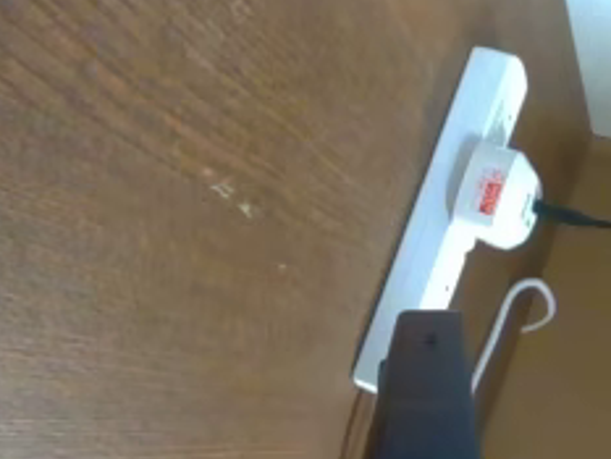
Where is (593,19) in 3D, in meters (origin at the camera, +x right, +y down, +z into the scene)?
(0.220, -0.160, 0.642)

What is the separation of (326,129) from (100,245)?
130 millimetres

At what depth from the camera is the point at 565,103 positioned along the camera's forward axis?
728 mm

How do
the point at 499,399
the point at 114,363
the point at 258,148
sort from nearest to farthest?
the point at 114,363 < the point at 258,148 < the point at 499,399

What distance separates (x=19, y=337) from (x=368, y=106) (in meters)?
0.199

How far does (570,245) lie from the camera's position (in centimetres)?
89.4

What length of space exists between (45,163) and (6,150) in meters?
0.013

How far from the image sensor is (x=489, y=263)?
0.661 m

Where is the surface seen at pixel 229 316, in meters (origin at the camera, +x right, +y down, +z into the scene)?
(-0.028, 0.034, 0.332)

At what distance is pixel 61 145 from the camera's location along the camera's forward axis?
9.18 inches

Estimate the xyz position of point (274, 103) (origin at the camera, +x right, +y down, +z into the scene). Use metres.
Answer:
(-0.010, -0.044, 0.317)

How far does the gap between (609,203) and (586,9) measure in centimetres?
31.0

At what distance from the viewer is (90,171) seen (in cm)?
24.5

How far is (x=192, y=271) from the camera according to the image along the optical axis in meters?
0.302

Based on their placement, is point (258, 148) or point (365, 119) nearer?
point (258, 148)

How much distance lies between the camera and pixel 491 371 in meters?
0.816

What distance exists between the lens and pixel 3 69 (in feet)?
0.696

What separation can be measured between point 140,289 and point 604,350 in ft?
2.246

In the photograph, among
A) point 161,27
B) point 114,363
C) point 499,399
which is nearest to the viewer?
point 161,27

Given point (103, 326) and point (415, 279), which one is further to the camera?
point (415, 279)

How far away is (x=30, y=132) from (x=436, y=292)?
0.975 feet

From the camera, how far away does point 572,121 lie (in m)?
0.787

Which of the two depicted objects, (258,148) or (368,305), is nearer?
(258,148)
